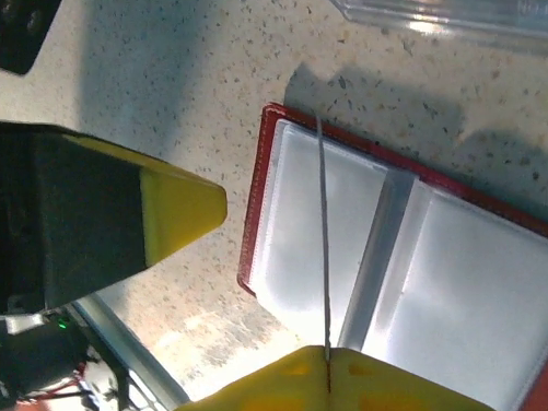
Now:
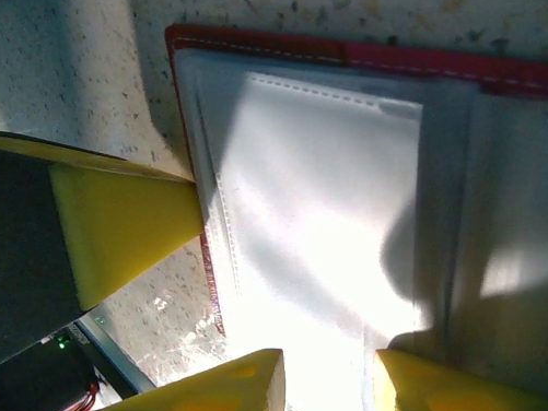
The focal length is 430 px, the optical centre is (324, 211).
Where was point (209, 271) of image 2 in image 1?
[245, 252]
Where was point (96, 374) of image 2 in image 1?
[89, 353]
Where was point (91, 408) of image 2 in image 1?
[73, 386]
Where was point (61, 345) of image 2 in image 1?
[62, 326]
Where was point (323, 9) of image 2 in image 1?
[348, 124]
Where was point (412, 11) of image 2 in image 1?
[385, 134]
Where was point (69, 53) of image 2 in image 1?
[175, 104]
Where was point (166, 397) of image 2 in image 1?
on the gripper
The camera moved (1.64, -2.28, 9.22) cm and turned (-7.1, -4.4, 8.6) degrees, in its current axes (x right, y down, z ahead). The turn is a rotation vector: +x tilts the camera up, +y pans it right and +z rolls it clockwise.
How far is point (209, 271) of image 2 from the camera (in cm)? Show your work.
Match in image 1: (245, 252)
Lens distortion: small
Without the rotation = (245, 252) rotated by (7.1, 4.4, -8.6) degrees = (282, 207)
Parallax in x = 282 - 209 = 73 px
Pixels from centre = 282 - 324 = -42 px
Depth = (focal length * move right - pixels from centre * move ahead) / parallax = (430 * 1.64 - (-42) * 9.22) / 73 = (705.2 - (-387.24)) / 73 = 1092.44 / 73 = 15.0 cm
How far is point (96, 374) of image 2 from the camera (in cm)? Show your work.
Match in image 1: (89, 353)
Lens distortion: small
Without the rotation = (89, 353) rotated by (7.1, 4.4, -8.6) degrees = (156, 321)
Parallax in x = 156 - 96 = 60 px
Pixels from centre = 156 - 324 = -168 px
Depth = (focal length * move right - pixels from centre * move ahead) / parallax = (430 * 1.64 - (-168) * 9.22) / 60 = (705.2 - (-1548.96)) / 60 = 2254.16 / 60 = 37.6 cm
